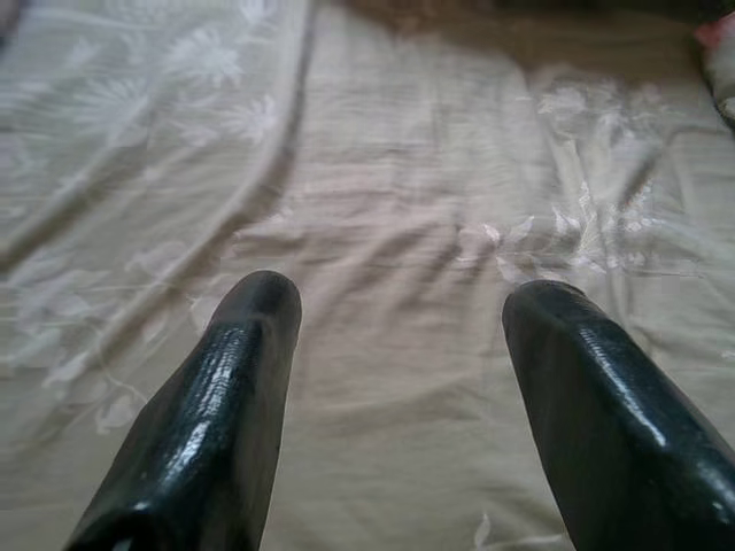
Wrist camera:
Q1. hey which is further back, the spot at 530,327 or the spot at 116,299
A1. The spot at 116,299

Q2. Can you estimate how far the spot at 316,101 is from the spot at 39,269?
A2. 29.3 cm

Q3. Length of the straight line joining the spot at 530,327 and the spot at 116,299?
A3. 32.9 cm

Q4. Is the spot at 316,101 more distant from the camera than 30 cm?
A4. Yes

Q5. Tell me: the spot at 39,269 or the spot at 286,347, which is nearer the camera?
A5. The spot at 286,347

